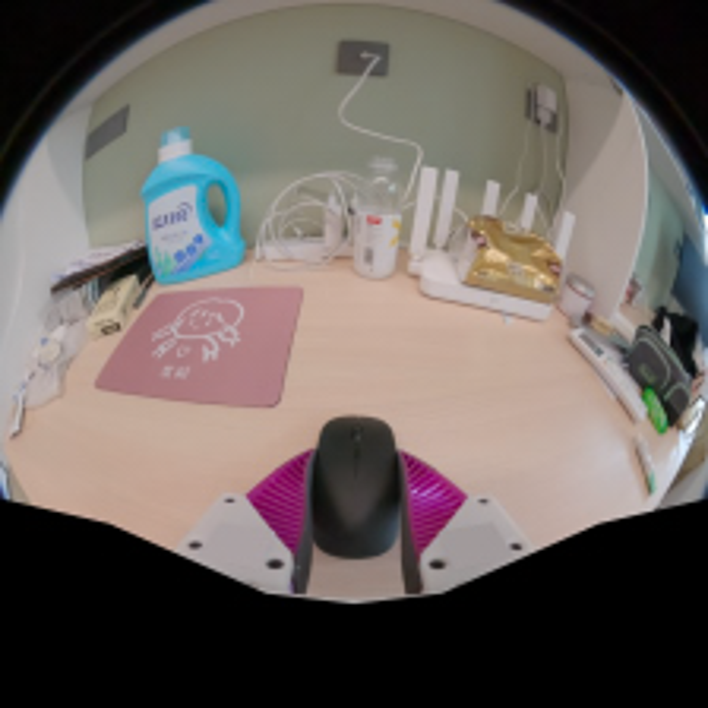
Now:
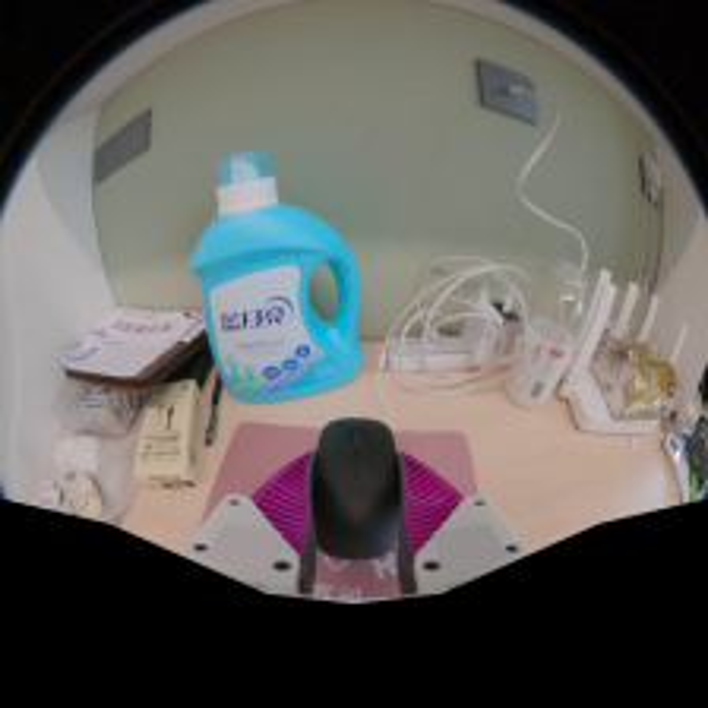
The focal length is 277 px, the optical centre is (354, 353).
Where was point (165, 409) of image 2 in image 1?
[114, 290]
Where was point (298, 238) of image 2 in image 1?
[197, 169]
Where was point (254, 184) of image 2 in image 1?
[178, 144]
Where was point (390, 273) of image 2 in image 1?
[269, 193]
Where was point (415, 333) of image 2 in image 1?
[290, 236]
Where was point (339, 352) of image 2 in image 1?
[224, 242]
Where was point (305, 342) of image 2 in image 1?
[199, 232]
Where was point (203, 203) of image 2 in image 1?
[155, 163]
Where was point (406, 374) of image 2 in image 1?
[276, 261]
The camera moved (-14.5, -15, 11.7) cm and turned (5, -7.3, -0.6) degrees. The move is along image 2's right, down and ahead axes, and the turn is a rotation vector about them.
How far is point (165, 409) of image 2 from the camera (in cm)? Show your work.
Same point in image 1: (114, 290)
Lens distortion: too large to triangulate
Depth by eye: about 27.2 cm
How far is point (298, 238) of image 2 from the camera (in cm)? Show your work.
Same point in image 1: (197, 169)
Lens distortion: too large to triangulate
Depth by eye: about 22.8 cm
